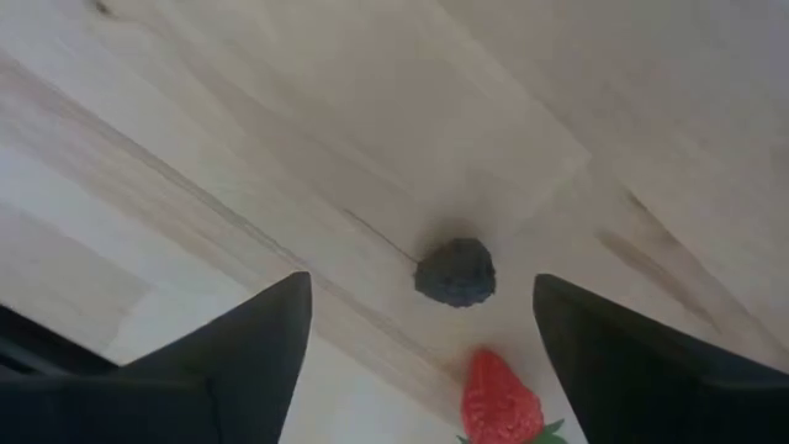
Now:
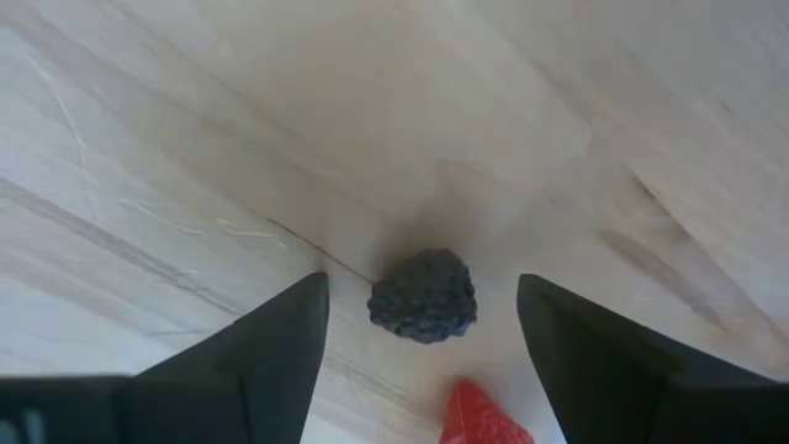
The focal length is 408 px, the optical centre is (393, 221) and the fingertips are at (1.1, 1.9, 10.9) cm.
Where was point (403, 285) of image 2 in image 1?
[438, 263]
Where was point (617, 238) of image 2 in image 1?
[613, 240]
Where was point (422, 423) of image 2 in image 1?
[447, 380]
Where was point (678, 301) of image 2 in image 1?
[671, 297]
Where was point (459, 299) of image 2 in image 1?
[482, 275]
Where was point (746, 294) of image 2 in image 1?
[733, 295]
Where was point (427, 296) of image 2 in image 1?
[457, 271]
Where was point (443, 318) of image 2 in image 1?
[468, 286]
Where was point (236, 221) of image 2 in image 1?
[321, 210]
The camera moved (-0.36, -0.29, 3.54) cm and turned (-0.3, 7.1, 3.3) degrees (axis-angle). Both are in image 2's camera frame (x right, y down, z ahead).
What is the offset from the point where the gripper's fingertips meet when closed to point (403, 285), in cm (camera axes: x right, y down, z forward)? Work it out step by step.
Match in image 1: (438, 263)
Lens distortion: small
Corrected for the turn = (438, 263) rotated by (0.3, -7.1, -3.3) degrees = (390, 259)
Shift in y = 259 - 285 = -26 px
Pixels from centre = 259 - 221 = 38 px
Depth = (focal length * move down - pixels from centre * move ahead) / shift = (408 * (-0.29) - 38 * 3.54) / (-26) = (-118.32 - 134.52) / (-26) = -252.84 / (-26) = 9.7 cm
Right of the camera = (x - centre x) * depth / focal length = (403 - 393) * 9.7 / 408 = 0.2 cm
Down from the camera = (y - centre y) * depth / focal length = (285 - 221) * 9.7 / 408 = 1.5 cm
Offset = (right, down, depth) - fingertips = (0.2, 1.5, 9.7) - (1.1, 1.9, 10.9) = (-0.9, -0.4, -1.2) cm
Would closing now pinch that exact spot? yes
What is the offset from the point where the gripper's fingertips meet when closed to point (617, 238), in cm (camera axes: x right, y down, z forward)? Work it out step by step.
Match in image 1: (613, 240)
Lens distortion: small
Corrected for the turn = (613, 240) rotated by (0.3, -7.1, -3.3) degrees = (552, 226)
Shift in x = 552 - 617 = -65 px
Pixels from centre = 552 - 393 = 159 px
Depth = (focal length * move right - pixels from centre * move ahead) / shift = (408 * (-0.36) - 159 * 3.54) / (-65) = (-146.88 - 562.86) / (-65) = -709.74 / (-65) = 10.9 cm
Right of the camera = (x - centre x) * depth / focal length = (617 - 393) * 10.9 / 408 = 6.0 cm
Down from the camera = (y - centre y) * depth / focal length = (238 - 221) * 10.9 / 408 = 0.5 cm
Offset = (right, down, depth) - fingertips = (6.0, 0.5, 10.9) - (1.1, 1.9, 10.9) = (4.9, -1.4, 0.0) cm
Would closing now pinch that exact spot? maybe
